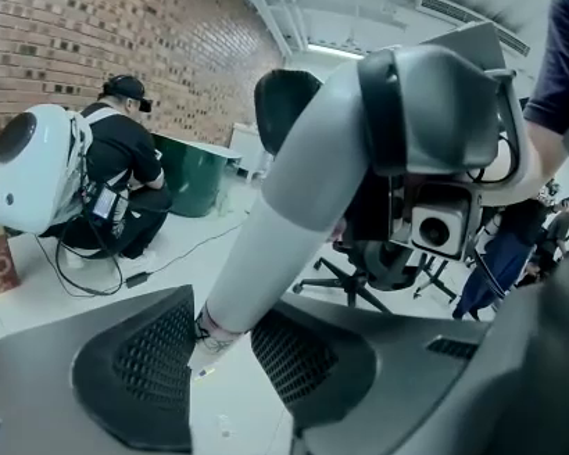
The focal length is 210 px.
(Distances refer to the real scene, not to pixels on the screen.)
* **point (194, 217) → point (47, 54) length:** 155.5 cm
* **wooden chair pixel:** No wooden chair visible
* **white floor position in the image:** (179, 267)
